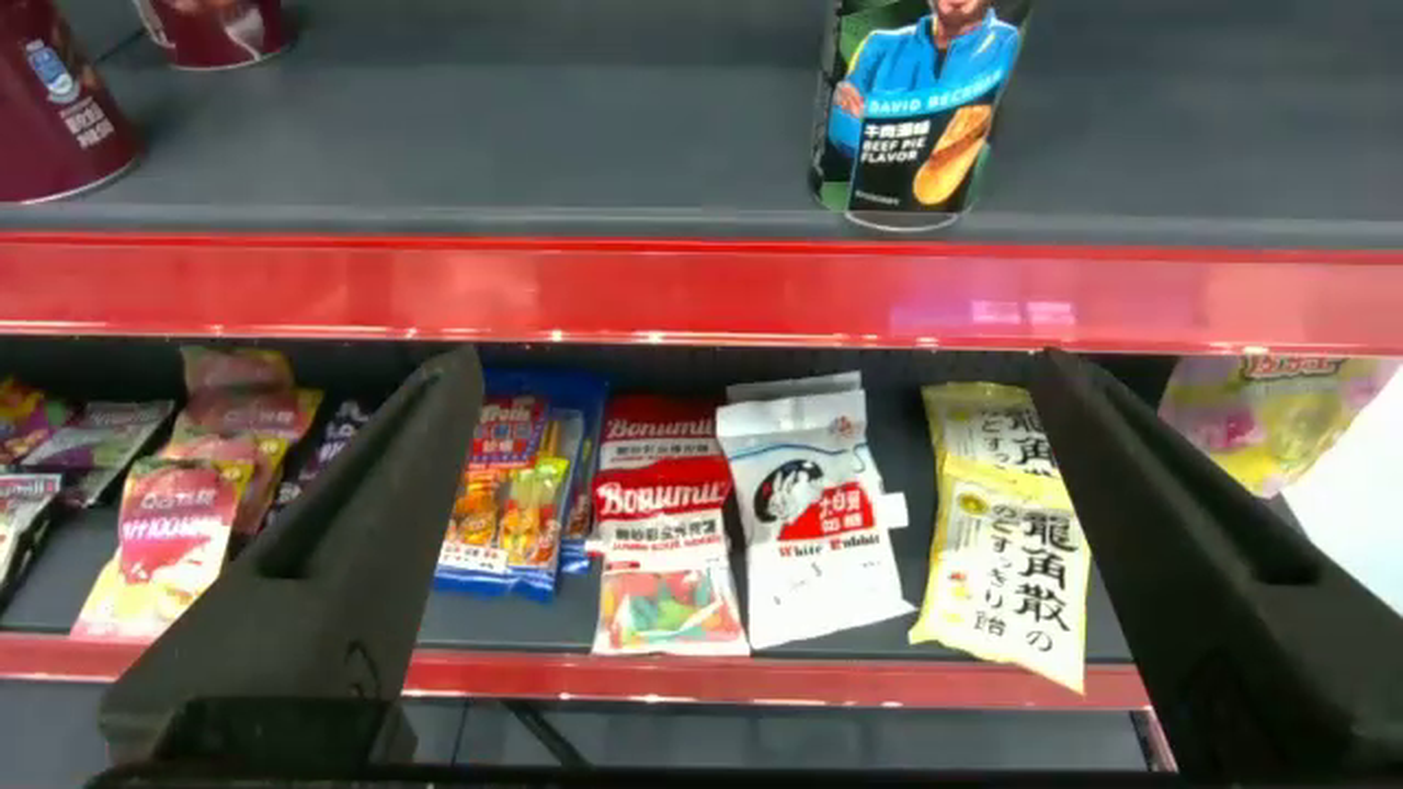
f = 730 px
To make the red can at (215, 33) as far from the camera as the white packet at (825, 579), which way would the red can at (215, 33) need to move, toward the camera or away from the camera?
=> Away from the camera
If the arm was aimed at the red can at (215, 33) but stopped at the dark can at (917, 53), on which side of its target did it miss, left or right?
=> Right
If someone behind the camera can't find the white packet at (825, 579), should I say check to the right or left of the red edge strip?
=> Right
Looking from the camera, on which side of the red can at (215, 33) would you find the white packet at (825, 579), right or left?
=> Right
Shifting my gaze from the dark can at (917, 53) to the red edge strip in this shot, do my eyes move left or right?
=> Left
